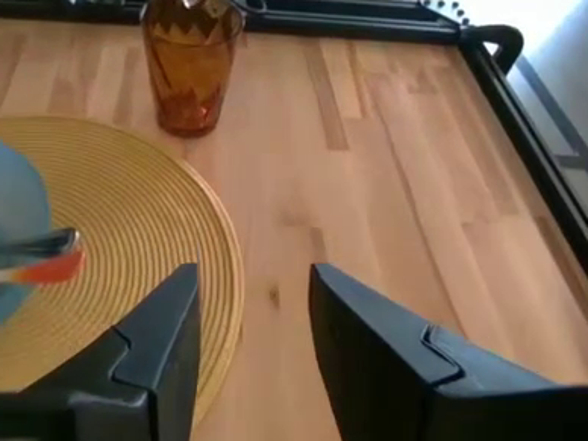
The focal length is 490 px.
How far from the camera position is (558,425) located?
0.048 meters

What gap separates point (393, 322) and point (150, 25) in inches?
15.64

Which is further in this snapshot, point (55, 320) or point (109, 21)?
point (109, 21)

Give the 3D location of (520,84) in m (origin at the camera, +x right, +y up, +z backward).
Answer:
(0.947, 0.581, -2.236)

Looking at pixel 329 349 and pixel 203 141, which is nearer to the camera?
pixel 329 349

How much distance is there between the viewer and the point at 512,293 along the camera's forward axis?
0.438m

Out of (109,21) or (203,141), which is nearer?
(203,141)

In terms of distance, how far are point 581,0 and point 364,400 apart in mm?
3347

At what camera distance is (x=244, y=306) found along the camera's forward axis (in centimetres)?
37.6

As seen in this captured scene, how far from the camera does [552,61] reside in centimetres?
239.3

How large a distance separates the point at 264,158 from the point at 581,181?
176.4 centimetres

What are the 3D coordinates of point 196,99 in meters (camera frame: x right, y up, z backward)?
(-0.089, 0.109, -0.435)

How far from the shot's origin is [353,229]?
0.445 meters

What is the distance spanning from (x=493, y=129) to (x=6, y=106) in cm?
51.2

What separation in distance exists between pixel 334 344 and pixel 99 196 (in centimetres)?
35.6

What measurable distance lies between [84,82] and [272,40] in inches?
9.25

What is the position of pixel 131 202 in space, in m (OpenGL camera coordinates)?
(-0.141, 0.016, -0.410)

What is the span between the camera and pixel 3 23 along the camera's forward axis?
1.728 ft

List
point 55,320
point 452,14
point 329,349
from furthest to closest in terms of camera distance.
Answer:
point 452,14, point 55,320, point 329,349

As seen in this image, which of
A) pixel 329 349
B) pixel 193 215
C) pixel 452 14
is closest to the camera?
pixel 329 349

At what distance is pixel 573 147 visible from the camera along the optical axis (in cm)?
201.7

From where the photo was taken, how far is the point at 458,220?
47.6 centimetres

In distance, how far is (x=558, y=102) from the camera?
2.191 m
